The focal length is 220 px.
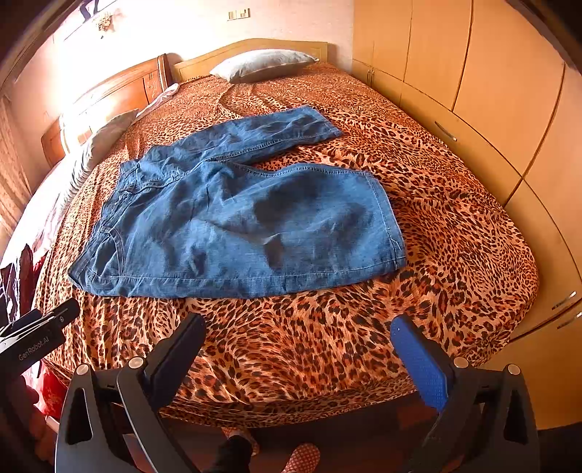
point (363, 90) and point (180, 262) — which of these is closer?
point (180, 262)

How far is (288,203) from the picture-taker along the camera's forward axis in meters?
0.34

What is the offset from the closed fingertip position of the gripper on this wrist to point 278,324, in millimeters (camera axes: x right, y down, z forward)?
(-21, 49, 113)

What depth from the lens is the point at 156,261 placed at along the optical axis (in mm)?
276

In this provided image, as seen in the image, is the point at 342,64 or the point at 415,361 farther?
the point at 342,64

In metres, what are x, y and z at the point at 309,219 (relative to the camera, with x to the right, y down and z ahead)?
(0.020, -0.042, 0.324)

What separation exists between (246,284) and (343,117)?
1.747 feet

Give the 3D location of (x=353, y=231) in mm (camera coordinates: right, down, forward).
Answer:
(79, -24, 300)

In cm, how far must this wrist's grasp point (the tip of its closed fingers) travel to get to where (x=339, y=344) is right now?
12.9

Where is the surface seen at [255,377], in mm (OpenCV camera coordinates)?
(-44, 139, 211)

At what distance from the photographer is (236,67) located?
766 millimetres

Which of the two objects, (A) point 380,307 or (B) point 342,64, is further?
(B) point 342,64

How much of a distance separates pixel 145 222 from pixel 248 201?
187mm

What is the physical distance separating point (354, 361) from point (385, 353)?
3.8 cm

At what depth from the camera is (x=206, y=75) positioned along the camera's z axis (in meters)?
1.20

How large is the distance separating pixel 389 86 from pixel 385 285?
1.27 meters

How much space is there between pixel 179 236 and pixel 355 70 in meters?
1.77

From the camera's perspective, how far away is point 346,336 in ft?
0.76

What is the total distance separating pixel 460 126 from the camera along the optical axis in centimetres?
58.3

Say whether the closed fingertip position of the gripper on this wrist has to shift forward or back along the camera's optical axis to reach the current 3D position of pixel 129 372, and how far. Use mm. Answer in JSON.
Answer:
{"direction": "back", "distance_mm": 72}

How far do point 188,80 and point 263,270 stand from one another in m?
1.76

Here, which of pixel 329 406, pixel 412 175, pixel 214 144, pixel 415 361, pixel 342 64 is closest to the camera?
pixel 415 361

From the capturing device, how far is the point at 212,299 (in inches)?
10.18

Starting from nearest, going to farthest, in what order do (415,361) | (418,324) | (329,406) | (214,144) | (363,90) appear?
(415,361) < (418,324) < (329,406) < (214,144) < (363,90)

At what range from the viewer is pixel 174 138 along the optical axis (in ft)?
1.78

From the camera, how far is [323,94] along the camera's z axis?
67.8 centimetres

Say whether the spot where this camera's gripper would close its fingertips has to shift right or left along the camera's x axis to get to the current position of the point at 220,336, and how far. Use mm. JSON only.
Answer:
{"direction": "left", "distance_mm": 89}
